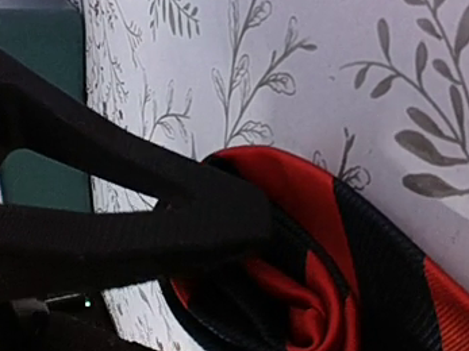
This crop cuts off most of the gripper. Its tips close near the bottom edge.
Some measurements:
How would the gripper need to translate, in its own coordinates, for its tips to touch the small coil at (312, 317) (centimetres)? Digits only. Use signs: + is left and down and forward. [-0.2, -2.1, -0.9]
